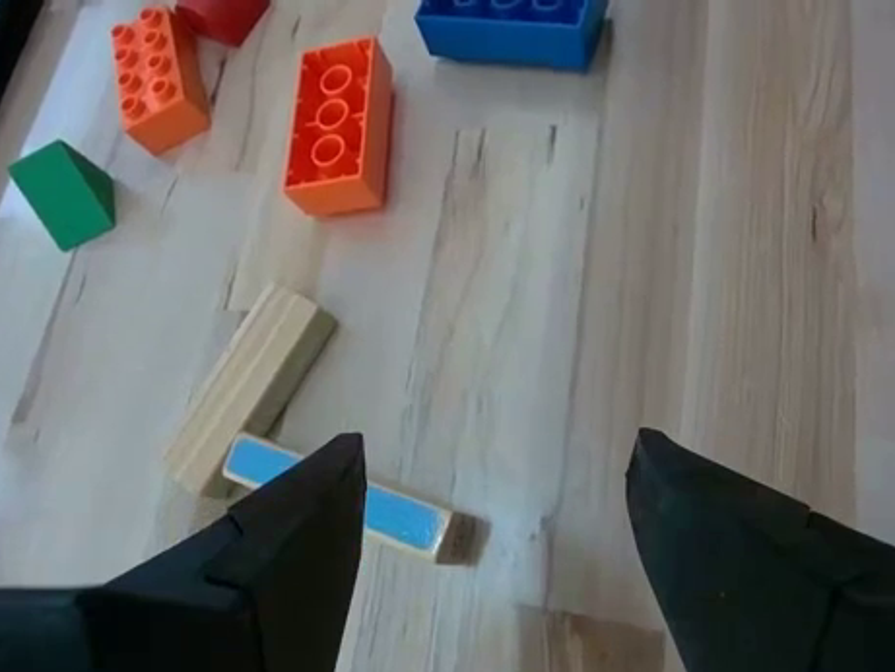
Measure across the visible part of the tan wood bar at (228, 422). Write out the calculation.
True size ≈ 7.6 cm
Opposite edges: (186, 490), (306, 297)
Size in pixels = √((306 − 186)² + (490 − 297)²) = 227 px
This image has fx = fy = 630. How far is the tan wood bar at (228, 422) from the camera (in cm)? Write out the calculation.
Distance from the camera = focal length × true size ÷ size in pixels = 630 × 7.6 ÷ 227 = 21.1 cm
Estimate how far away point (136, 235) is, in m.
0.28
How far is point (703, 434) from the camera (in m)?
0.18
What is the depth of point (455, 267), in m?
0.22
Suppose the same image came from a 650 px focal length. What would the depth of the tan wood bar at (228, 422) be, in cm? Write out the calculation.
Distance from the camera = focal length × true size ÷ size in pixels = 650 × 7.6 ÷ 227 = 21.8 cm
